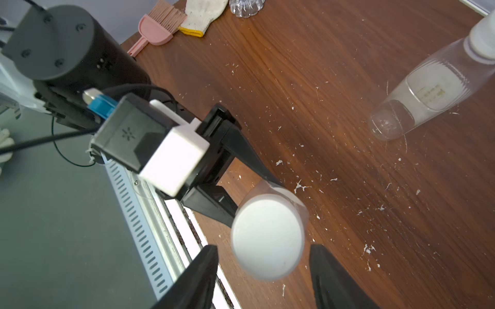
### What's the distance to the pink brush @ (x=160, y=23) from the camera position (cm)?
47 centimetres.

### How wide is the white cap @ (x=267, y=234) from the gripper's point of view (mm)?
37 millimetres.

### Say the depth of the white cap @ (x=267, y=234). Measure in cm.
9 centimetres.

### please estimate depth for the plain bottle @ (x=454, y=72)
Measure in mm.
179 millimetres.

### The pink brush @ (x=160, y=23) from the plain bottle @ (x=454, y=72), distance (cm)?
61 centimetres.

